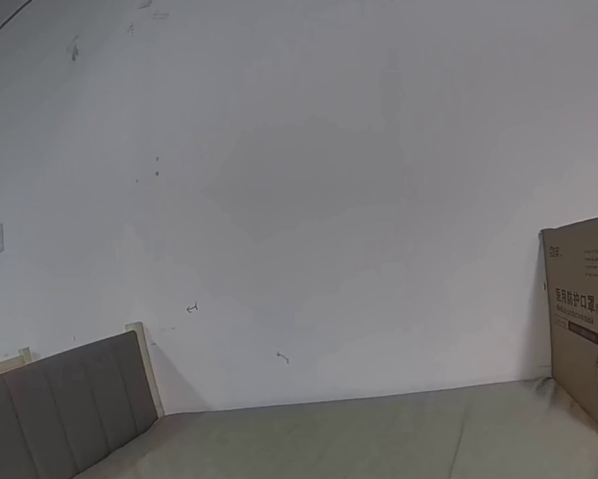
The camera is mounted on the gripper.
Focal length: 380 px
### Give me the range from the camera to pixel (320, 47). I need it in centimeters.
134.3 cm

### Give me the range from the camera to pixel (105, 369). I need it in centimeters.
120.9 cm

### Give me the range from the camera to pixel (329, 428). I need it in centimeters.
95.7 cm

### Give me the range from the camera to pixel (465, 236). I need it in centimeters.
114.5 cm

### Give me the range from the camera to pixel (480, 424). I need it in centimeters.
77.8 cm

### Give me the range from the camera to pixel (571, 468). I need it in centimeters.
47.9 cm

